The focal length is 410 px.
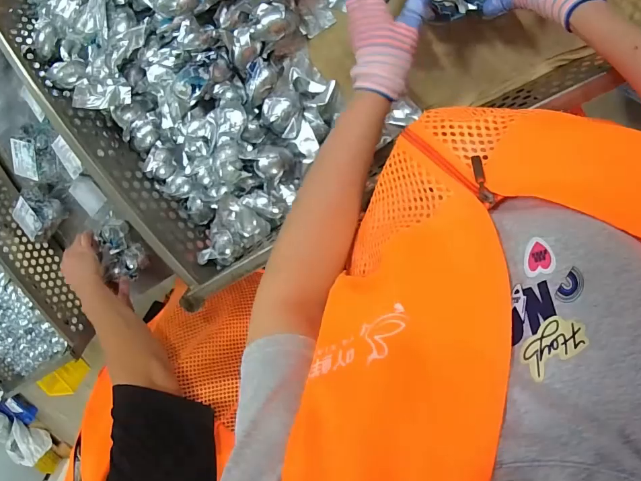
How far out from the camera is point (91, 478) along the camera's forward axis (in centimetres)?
44.4

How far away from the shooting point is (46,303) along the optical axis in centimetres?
70.6

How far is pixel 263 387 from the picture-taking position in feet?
0.931

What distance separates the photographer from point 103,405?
49.0cm

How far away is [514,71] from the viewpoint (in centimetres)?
45.4

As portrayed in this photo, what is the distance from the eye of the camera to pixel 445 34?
1.470 feet

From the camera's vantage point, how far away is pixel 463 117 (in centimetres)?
29.9

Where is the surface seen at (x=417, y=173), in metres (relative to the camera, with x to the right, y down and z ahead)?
(0.074, -0.052, 0.307)

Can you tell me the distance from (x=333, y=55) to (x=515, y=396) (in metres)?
0.471

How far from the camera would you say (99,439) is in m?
0.466

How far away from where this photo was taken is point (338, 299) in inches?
11.24

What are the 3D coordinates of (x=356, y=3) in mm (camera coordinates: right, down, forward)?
(32, -234, 357)

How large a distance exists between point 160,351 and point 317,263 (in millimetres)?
304

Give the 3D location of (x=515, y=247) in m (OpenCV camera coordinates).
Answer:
(0.111, 0.003, 0.219)
